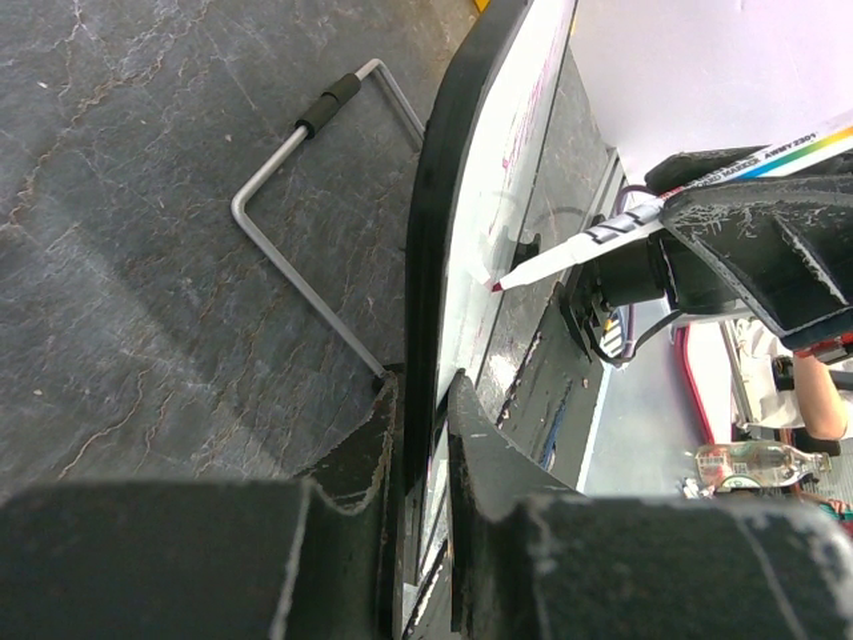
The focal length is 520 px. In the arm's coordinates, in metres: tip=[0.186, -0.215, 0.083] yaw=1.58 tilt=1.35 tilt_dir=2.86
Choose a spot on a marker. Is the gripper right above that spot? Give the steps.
Marker: at (831, 139)
Spot straight below the gripper: (259, 418)
Error right in the image ≈ 0.063 m
Error up in the image ≈ 0.071 m
Image right, in the arm's axes = (cos(yaw), sin(yaw)) = (cos(1.58), sin(1.58)) = (-0.009, 1.000)
Image up, in the arm's axes = (-sin(yaw), cos(yaw)) = (-1.000, -0.009)
Move = error right × image right + error up × image up = 0.063 × (-0.009, 1.000) + 0.071 × (-1.000, -0.009) = (-0.072, 0.062) m
Target = tip + move = (0.186, -0.215) + (-0.072, 0.062) = (0.114, -0.153) m
Length of the move = √((-0.072)² + 0.062²) = 0.095 m
Lined up (within 0.02 m)? 0.095 ≥ 0.02, so no
